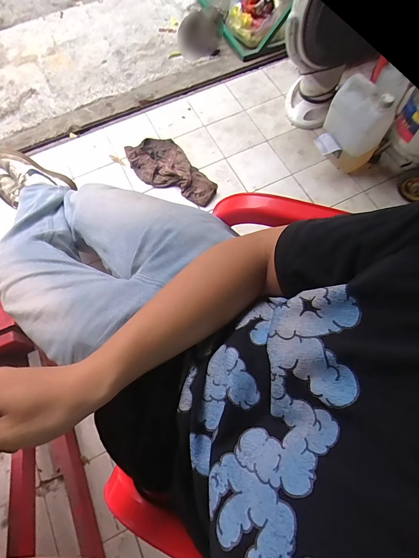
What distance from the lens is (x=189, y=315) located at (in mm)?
336

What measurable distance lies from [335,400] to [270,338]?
8.3 centimetres

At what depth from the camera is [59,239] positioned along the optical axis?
0.78m

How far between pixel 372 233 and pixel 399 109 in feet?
3.46

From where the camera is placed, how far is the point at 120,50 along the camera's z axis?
174.4 centimetres

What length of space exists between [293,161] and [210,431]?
4.008 ft

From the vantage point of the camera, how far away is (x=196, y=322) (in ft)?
1.15

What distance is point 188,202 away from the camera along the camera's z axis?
1239 millimetres

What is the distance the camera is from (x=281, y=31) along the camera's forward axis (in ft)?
5.21

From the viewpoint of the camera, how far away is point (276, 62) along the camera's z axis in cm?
154.0

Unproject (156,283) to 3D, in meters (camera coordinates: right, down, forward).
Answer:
(-0.080, 0.007, 0.470)

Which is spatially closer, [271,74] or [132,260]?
[132,260]

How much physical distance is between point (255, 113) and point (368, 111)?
0.55 meters

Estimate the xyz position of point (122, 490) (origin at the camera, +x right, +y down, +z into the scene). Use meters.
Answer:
(-0.114, 0.279, 0.413)

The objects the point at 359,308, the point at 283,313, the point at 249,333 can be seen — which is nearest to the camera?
the point at 359,308

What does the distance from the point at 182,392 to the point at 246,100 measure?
4.678 feet

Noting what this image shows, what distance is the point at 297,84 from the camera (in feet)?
4.50

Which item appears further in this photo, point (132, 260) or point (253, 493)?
point (132, 260)

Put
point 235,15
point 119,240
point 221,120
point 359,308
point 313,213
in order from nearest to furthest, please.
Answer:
1. point 359,308
2. point 313,213
3. point 119,240
4. point 221,120
5. point 235,15

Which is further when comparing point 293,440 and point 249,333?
point 249,333

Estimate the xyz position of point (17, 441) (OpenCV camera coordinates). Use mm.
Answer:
(-161, 137, 263)

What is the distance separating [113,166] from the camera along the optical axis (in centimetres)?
134.0

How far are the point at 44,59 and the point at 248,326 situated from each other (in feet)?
6.97
